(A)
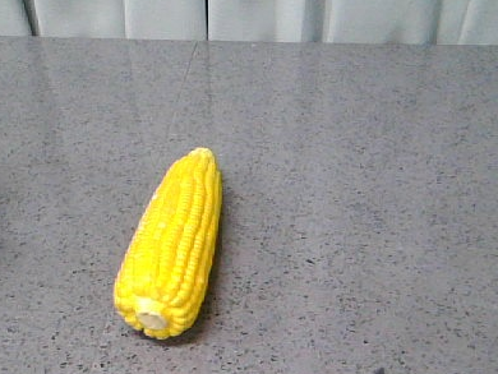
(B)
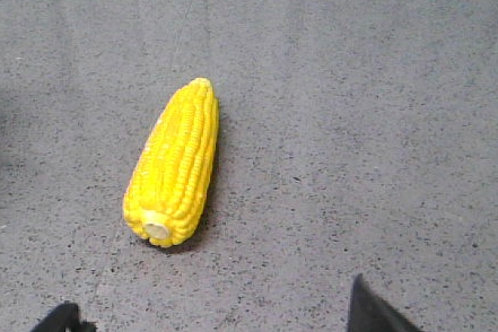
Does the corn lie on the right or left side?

left

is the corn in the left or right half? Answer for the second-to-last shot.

left

